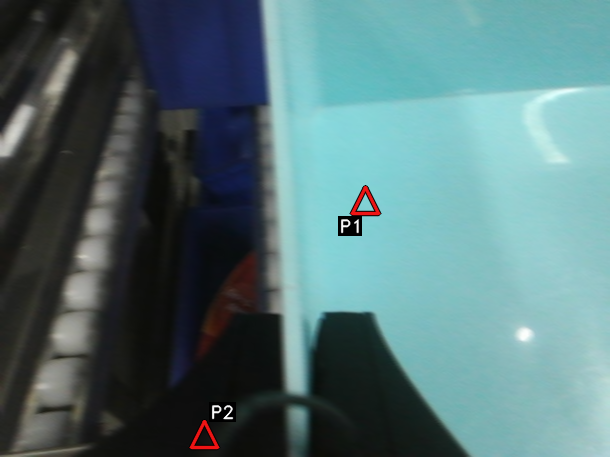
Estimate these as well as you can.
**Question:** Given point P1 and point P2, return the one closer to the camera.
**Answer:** point P2

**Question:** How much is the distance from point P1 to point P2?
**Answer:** approx. 0.158 metres

